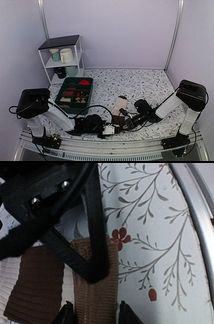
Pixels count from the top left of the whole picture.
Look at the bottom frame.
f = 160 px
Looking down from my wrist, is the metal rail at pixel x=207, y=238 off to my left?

no

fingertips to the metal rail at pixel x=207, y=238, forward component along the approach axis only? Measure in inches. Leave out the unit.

0.5

